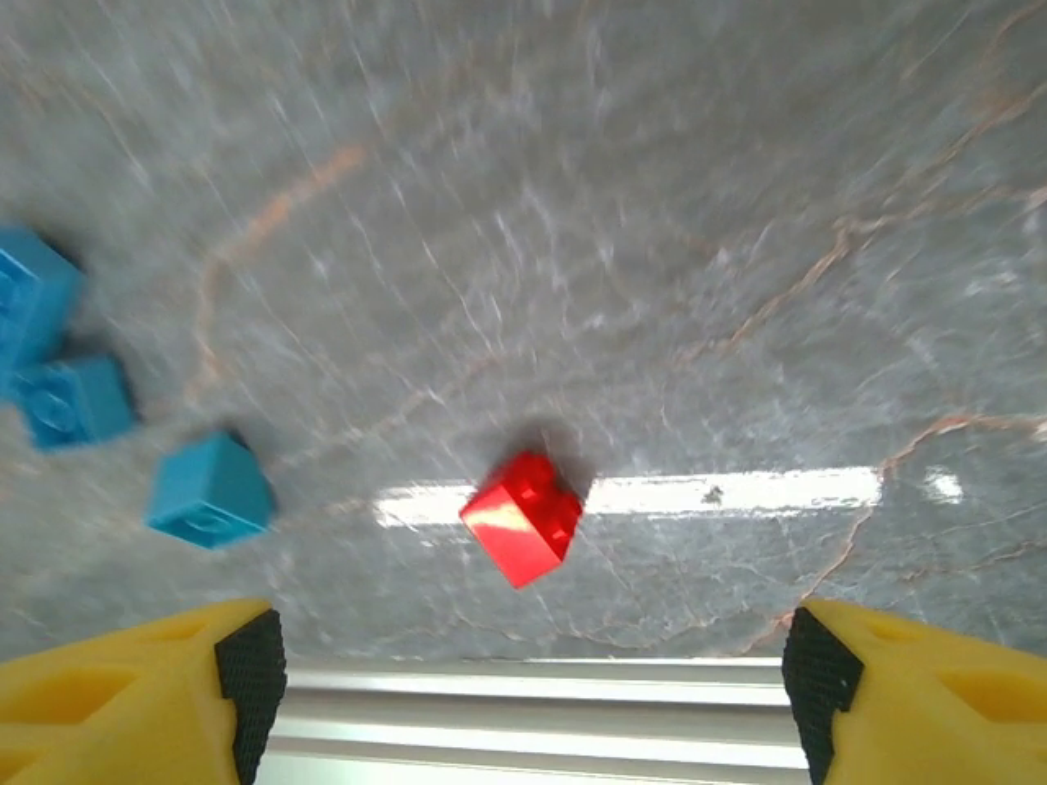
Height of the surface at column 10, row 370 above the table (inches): 0.8
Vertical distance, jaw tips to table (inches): 4.9
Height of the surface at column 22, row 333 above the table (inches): 0.8
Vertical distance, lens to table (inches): 8.1
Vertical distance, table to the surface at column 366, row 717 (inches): 0.0
